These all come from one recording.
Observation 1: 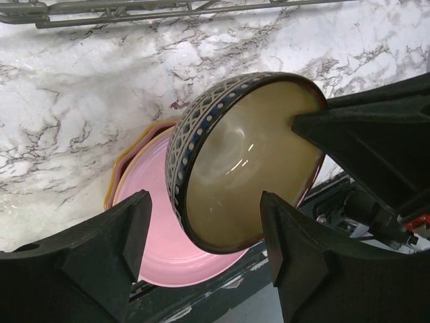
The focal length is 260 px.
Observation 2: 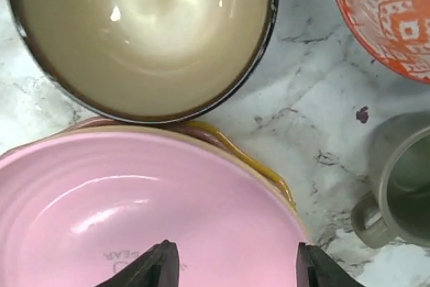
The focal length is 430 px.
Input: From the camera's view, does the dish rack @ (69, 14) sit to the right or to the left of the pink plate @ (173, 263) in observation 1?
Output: left
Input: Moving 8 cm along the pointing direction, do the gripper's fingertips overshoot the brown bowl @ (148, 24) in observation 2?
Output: no
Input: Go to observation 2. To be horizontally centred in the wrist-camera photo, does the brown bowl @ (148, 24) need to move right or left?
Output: right
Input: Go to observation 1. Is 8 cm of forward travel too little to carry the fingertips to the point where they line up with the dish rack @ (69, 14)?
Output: yes
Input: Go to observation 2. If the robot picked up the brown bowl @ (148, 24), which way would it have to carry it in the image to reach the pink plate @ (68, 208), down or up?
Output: down
